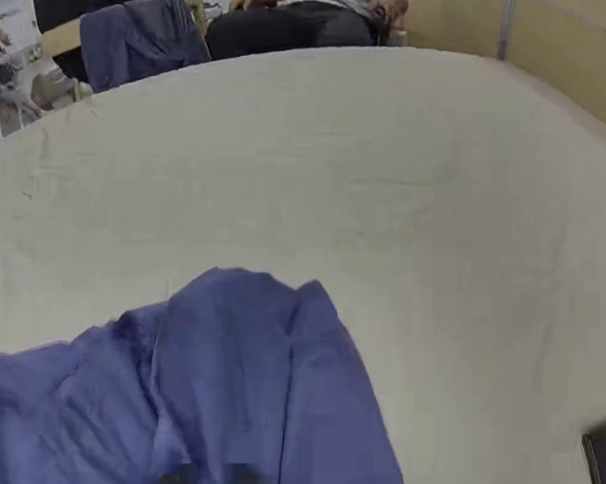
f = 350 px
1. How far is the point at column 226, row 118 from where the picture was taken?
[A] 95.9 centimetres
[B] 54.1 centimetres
[B]
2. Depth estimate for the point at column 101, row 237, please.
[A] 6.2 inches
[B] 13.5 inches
[B]
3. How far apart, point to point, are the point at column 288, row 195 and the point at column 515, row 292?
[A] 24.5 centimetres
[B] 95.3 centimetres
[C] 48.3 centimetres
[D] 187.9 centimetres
[A]
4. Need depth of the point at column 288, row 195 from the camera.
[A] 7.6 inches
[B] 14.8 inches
[B]
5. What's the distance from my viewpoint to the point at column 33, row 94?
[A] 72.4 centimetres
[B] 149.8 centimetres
[B]
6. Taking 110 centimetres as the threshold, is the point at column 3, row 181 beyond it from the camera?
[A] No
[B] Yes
[A]
